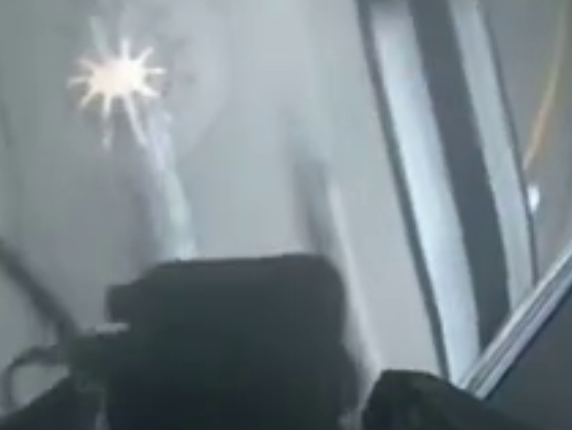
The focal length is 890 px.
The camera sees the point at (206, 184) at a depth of 118 mm.
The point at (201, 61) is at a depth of 120 mm.
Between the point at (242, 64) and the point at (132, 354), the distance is 41 mm.
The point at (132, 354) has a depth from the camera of 114 mm.
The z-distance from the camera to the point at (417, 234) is 120 mm.
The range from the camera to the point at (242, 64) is 121 mm.
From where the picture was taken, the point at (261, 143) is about 120 mm away.
